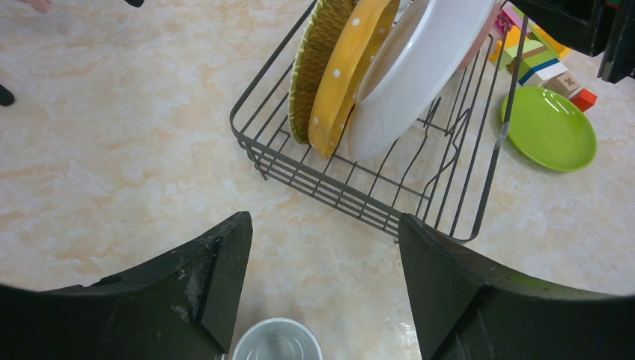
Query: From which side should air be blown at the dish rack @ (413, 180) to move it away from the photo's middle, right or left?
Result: left
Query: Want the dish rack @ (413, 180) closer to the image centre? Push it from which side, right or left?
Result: right
